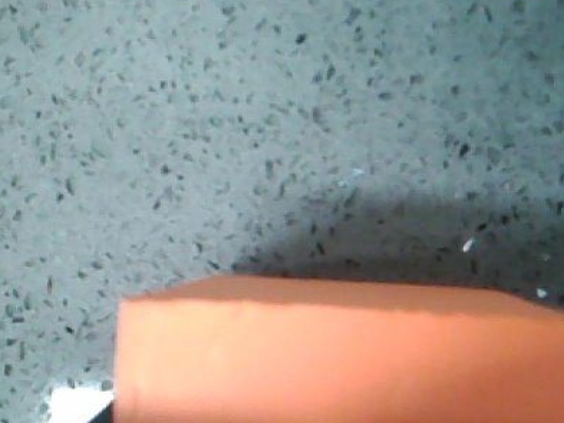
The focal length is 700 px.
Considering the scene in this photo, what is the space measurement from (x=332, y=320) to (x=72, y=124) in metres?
0.096

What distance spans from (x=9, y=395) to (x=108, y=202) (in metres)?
0.047

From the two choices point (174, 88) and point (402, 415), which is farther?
point (174, 88)

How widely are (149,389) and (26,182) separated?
87 millimetres

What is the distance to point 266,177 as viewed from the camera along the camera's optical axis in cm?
15.4

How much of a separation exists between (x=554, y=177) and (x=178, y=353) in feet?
0.299

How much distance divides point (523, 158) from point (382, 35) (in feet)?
0.132

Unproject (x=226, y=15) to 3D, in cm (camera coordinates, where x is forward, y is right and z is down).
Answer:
(15.8, -1.2, -4.3)

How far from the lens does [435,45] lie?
0.150 meters

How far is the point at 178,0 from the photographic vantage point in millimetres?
160

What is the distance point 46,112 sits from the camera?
0.536ft

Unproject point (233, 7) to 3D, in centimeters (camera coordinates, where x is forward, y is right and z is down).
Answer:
(15.8, -1.1, -4.5)

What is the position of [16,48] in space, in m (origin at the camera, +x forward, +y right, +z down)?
(0.165, -0.059, -0.037)

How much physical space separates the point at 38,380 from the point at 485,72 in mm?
117

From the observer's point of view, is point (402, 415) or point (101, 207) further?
point (101, 207)

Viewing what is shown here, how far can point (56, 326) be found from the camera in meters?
0.159

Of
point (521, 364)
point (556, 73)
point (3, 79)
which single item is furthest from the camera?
point (3, 79)

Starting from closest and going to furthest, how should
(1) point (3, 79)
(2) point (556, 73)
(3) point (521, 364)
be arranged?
(3) point (521, 364) < (2) point (556, 73) < (1) point (3, 79)

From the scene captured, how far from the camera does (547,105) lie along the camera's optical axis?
145 mm

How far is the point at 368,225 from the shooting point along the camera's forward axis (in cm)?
15.0

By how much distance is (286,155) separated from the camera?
0.503 ft

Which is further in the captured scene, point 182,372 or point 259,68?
point 259,68

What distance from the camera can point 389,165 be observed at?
15.0cm
